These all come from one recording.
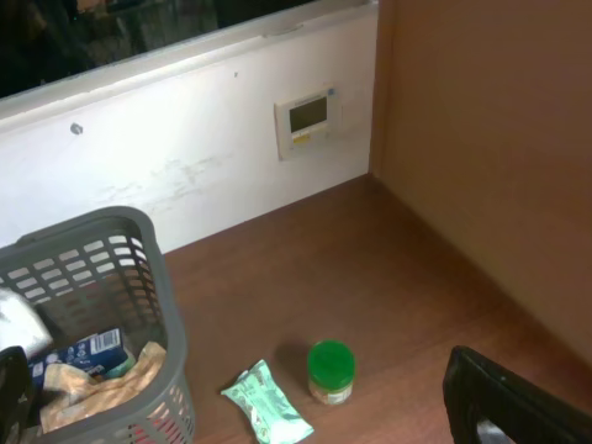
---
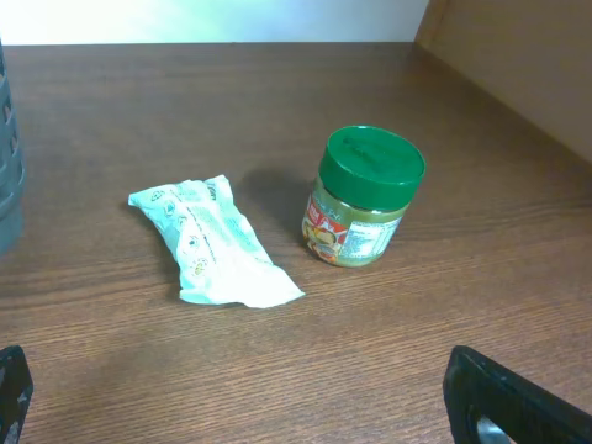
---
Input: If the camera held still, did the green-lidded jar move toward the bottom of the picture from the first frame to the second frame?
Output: No.
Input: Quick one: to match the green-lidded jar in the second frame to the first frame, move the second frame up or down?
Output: Down.
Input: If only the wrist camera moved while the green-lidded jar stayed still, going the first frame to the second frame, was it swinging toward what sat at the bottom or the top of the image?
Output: The bottom.
